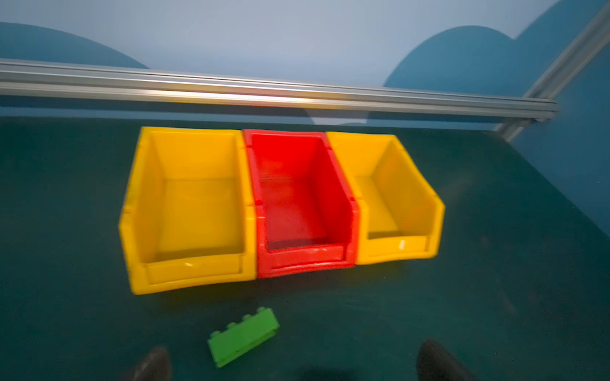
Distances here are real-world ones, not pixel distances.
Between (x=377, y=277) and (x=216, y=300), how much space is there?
0.20 meters

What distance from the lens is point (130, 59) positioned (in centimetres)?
35.3

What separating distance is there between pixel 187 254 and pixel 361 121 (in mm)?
410

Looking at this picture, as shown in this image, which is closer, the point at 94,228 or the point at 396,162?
the point at 94,228

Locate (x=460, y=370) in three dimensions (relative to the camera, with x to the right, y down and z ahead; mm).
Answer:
(47, 51, 75)

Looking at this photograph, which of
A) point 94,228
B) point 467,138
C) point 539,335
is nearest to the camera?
point 94,228

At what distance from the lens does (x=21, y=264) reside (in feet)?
0.76

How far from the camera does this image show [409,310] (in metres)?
0.30

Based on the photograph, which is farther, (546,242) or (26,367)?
(546,242)

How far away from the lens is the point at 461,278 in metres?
0.35

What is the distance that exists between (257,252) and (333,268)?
11.0 centimetres

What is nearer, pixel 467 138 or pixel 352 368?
pixel 352 368

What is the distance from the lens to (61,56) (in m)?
0.33

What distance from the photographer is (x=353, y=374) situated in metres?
0.24

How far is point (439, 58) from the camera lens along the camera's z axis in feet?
1.57

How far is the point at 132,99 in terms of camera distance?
0.33m

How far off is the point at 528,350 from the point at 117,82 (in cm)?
61.0

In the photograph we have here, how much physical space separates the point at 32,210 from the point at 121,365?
0.21 meters

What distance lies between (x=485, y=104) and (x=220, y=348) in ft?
2.02

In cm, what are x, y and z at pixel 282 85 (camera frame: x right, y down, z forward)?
(-3.6, -15.0, 38.4)

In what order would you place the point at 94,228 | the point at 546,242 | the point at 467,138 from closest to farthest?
the point at 94,228 < the point at 546,242 < the point at 467,138

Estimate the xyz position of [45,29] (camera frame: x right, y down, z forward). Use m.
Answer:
(-0.337, -0.195, 0.307)

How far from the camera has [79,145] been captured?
1.107ft
